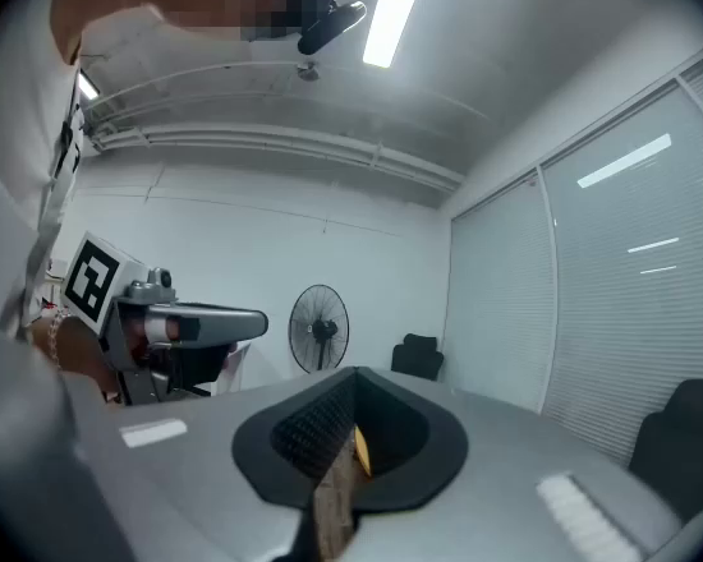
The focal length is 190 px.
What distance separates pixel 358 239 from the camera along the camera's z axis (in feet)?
6.884

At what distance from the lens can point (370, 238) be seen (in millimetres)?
2118

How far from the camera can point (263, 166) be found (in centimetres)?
203.5

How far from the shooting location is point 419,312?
2.098m

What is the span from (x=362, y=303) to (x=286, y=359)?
976 mm

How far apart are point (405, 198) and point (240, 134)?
2013 millimetres

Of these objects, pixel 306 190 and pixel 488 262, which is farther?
pixel 306 190

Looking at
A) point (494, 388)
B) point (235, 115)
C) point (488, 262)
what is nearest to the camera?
point (494, 388)

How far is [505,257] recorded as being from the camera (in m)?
1.221

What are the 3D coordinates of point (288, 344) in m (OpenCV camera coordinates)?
(-0.645, 0.647, 1.876)

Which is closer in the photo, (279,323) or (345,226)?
(279,323)

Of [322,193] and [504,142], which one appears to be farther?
[322,193]

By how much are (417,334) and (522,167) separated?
1.864m

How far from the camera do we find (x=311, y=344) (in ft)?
5.772

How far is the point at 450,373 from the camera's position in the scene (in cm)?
160.2

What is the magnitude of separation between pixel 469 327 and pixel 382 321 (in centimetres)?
87.3

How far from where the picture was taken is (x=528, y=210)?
3.345 feet

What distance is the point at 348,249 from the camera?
207.0 centimetres

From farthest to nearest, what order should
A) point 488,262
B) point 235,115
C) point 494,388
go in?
point 235,115 → point 488,262 → point 494,388

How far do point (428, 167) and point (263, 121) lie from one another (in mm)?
2003

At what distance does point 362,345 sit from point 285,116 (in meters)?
2.810

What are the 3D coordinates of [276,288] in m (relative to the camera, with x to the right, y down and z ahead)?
(-0.772, 0.075, 1.924)

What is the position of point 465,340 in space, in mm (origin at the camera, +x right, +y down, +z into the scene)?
(1001, 529, 1513)
